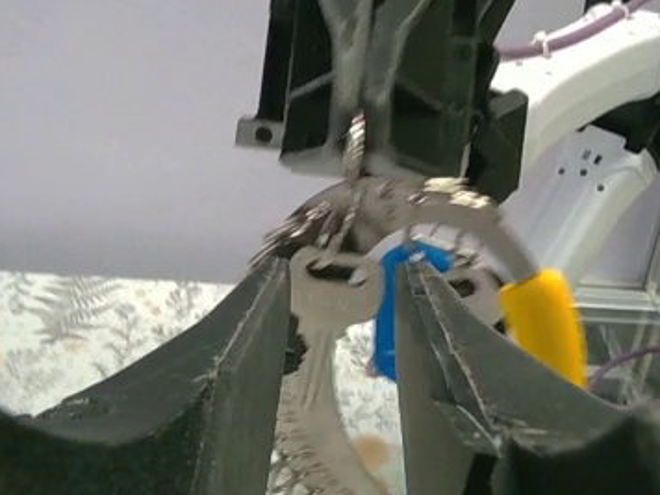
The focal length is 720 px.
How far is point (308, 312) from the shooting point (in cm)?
18.2

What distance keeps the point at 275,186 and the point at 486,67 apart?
0.528 meters

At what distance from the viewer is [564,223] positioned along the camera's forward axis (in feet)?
1.792

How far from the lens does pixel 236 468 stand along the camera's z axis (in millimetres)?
85

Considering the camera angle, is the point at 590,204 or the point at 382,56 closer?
the point at 382,56

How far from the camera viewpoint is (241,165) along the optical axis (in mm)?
846

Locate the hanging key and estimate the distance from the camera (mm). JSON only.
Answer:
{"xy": [345, 273], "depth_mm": 177}

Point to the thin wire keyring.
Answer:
[471, 217]

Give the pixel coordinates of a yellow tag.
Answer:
(540, 325)

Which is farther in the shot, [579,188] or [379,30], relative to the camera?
[579,188]

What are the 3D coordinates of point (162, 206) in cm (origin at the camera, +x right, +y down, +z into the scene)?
(-20.4, -5.1, 88.3)

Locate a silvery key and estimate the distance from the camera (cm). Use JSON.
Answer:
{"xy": [323, 316], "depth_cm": 18.1}

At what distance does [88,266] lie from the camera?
3.075ft

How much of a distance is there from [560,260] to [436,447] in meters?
0.493

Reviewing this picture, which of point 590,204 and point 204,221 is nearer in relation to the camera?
point 590,204

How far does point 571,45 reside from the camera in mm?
445

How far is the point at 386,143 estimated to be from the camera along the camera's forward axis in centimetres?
16.9

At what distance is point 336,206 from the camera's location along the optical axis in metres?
0.168

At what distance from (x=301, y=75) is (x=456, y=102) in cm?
5.2

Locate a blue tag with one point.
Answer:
[386,336]

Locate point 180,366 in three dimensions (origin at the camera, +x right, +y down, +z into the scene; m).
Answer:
(-0.018, 0.014, 0.090)

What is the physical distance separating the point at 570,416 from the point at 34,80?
0.844m
